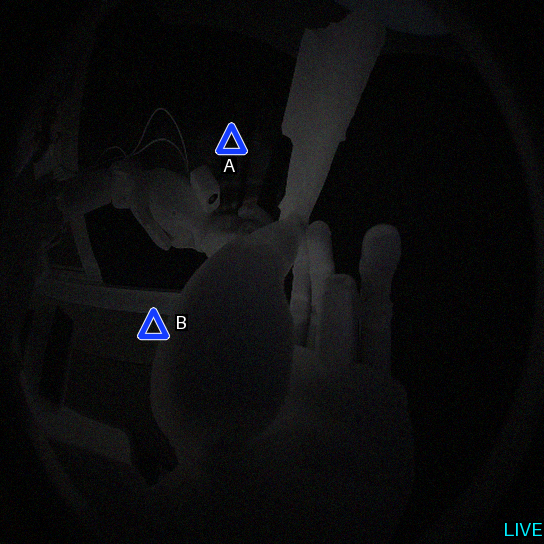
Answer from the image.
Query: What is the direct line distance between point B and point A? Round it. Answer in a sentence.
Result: Point A lies at a distance from point B of about 137cm.
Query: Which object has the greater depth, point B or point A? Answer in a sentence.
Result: Given point B and point A, the farther one from the lens is point B.
